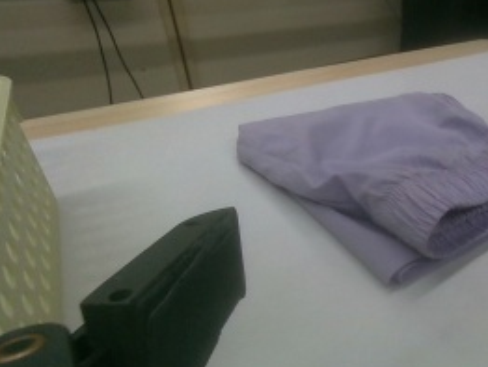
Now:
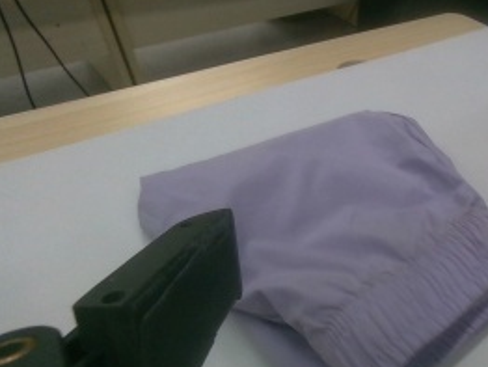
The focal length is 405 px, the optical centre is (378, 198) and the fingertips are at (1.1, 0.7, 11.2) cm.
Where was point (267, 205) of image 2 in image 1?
[337, 140]
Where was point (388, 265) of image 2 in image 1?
[433, 170]
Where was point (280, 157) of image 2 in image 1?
[346, 114]
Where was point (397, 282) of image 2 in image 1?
[440, 177]
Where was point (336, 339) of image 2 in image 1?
[394, 203]
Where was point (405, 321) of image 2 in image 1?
[447, 193]
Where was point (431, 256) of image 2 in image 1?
[467, 168]
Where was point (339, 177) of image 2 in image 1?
[393, 128]
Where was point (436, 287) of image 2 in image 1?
[471, 184]
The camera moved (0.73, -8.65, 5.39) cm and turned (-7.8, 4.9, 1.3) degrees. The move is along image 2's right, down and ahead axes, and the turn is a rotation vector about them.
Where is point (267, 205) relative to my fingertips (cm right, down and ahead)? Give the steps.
In image 1: (337, 140)
Lens distortion: small
Corrected for the turn = (337, 140) rotated by (7.8, -4.9, -1.3) degrees = (298, 82)
Parallax in y = 82 - 205 = -123 px
Pixels from centre = 82 - 198 = -116 px
Depth = (focal length * move down - pixels from centre * move ahead) / parallax = (405 * (-8.65) - (-116) * 5.39) / (-123) = (-3503.25 - (-625.24)) / (-123) = -2878.01 / (-123) = 23.4 cm
Right of the camera = (x - centre x) * depth / focal length = (267 - 378) * 23.4 / 405 = -6.4 cm
Down from the camera = (y - centre y) * depth / focal length = (205 - 198) * 23.4 / 405 = 0.4 cm
From the fingertips = (right, down, depth) - fingertips = (-6.4, 0.4, 23.4) - (1.1, 0.7, 11.2) = (-7.5, -0.3, 12.2) cm
Would the fingertips close on that exact spot? no
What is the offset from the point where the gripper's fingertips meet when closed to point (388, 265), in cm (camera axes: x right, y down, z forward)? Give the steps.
In image 1: (433, 170)
Lens distortion: small
Corrected for the turn = (433, 170) rotated by (7.8, -4.9, -1.3) degrees = (397, 113)
Parallax in y = 113 - 265 = -152 px
Pixels from centre = 113 - 198 = -85 px
Depth = (focal length * move down - pixels from centre * move ahead) / parallax = (405 * (-8.65) - (-85) * 5.39) / (-152) = (-3503.25 - (-458.15)) / (-152) = -3045.1 / (-152) = 20.0 cm
Right of the camera = (x - centre x) * depth / focal length = (388 - 378) * 20.0 / 405 = 0.5 cm
Down from the camera = (y - centre y) * depth / focal length = (265 - 198) * 20.0 / 405 = 3.3 cm
From the fingertips = (right, down, depth) - fingertips = (0.5, 3.3, 20.0) - (1.1, 0.7, 11.2) = (-0.6, 2.6, 8.8) cm
Would the fingertips close on that exact spot? no
